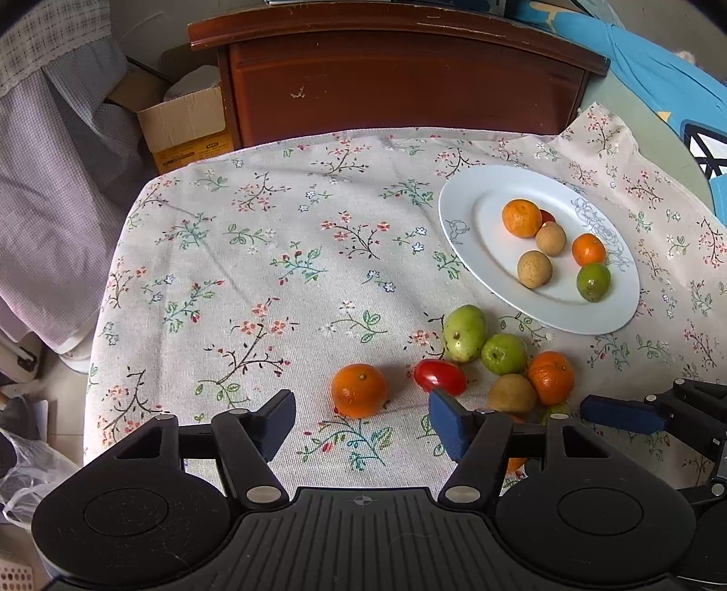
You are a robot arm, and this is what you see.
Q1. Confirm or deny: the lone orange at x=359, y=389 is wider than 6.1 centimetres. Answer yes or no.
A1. no

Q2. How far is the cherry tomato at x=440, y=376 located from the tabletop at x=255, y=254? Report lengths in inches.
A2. Close to 6.4 inches.

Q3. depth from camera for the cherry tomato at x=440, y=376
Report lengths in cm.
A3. Estimated at 18.3 centimetres.

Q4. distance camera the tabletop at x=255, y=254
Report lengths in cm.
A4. The camera is 24.9 centimetres from the tabletop at x=255, y=254.

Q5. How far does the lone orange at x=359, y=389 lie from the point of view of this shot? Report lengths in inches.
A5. 6.7 inches, roughly.

